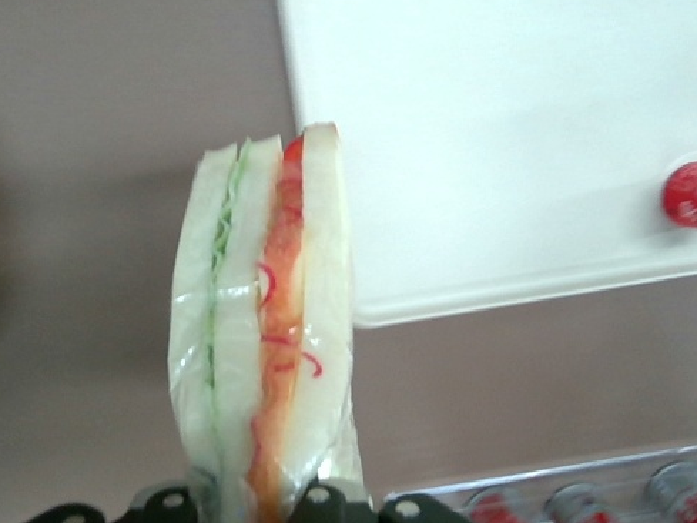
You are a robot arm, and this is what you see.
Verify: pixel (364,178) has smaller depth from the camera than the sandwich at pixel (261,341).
No

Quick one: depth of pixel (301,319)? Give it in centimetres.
14.0 cm

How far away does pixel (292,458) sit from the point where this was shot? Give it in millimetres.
122 mm

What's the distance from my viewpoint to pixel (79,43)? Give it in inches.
14.0 in

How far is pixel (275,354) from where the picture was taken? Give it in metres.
0.134 m

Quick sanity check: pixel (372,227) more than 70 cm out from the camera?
No

